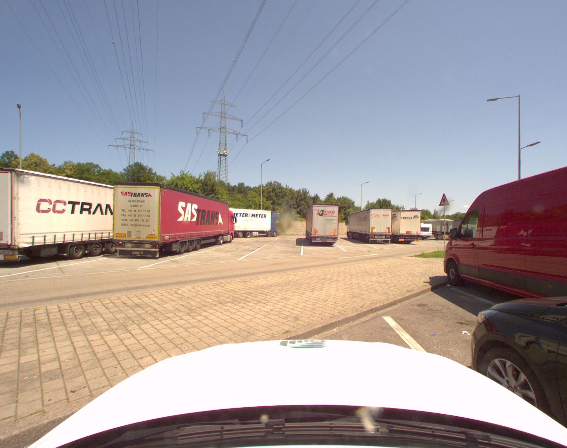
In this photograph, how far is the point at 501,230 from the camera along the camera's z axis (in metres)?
5.61

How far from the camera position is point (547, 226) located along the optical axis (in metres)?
4.43

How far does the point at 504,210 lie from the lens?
5.57 meters

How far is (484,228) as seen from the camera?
628 centimetres

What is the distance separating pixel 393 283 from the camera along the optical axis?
7619mm

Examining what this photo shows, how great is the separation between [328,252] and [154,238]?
38.1ft

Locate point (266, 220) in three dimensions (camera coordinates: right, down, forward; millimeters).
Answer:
(-2402, -482, 43764)

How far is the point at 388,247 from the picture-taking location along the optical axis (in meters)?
26.4

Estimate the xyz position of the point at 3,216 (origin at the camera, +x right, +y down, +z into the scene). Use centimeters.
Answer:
(-1115, -26, 1203)

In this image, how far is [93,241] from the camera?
53.4 feet

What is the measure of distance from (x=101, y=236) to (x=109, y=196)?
240 centimetres

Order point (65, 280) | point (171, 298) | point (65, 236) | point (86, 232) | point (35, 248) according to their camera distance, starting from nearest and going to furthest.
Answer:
point (171, 298) < point (65, 280) < point (35, 248) < point (65, 236) < point (86, 232)

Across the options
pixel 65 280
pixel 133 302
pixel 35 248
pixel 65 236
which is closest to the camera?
pixel 133 302

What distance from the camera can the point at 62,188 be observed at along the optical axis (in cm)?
1430

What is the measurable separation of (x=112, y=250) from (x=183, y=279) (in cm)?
1119

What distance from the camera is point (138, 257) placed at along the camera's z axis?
16.6 metres

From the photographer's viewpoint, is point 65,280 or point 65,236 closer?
point 65,280

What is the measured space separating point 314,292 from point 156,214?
11.5 m

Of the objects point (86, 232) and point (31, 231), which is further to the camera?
point (86, 232)

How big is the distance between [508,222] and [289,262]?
33.1ft

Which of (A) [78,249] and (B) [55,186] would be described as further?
(A) [78,249]

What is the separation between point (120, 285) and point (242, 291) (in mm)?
4097

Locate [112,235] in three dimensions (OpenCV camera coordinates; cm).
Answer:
(-1029, 72, 1782)
